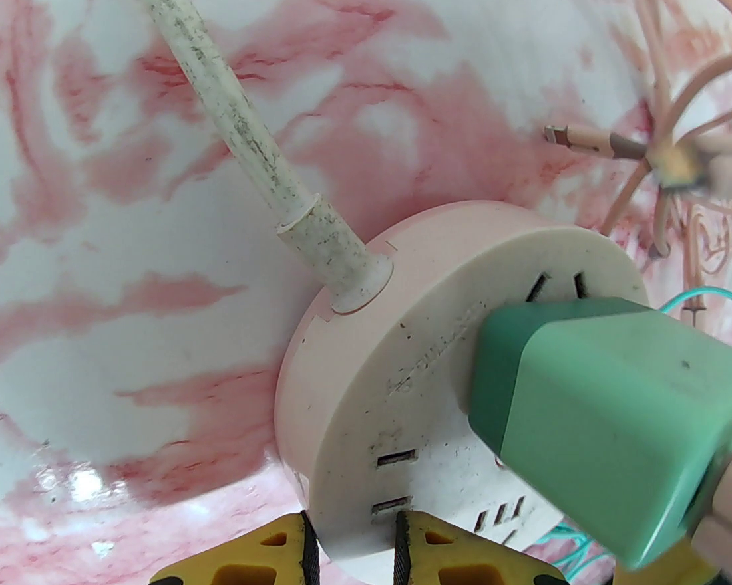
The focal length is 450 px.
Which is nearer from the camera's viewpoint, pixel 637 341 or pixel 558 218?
pixel 637 341

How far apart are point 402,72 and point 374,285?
0.051 m

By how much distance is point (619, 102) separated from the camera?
5.38 inches

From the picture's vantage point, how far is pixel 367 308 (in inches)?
3.06

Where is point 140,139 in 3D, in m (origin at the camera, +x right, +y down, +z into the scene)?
(-0.041, -0.029, 0.071)

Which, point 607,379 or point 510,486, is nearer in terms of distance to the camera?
point 607,379

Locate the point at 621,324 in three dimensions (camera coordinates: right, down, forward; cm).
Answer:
(4.7, 0.5, 7.3)

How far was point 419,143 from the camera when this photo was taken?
0.100 m

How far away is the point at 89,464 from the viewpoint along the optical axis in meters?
0.079

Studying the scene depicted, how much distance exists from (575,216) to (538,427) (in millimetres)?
91

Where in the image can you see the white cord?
[252, 134]

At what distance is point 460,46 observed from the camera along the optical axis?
99 millimetres

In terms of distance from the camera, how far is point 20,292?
6.5 cm

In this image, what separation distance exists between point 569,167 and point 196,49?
0.369 feet

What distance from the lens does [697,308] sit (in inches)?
6.81

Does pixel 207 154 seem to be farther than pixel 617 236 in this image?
No

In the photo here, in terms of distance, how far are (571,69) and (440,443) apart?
0.120m

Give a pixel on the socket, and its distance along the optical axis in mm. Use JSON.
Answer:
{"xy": [366, 339], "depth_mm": 73}

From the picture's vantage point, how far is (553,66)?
116 mm
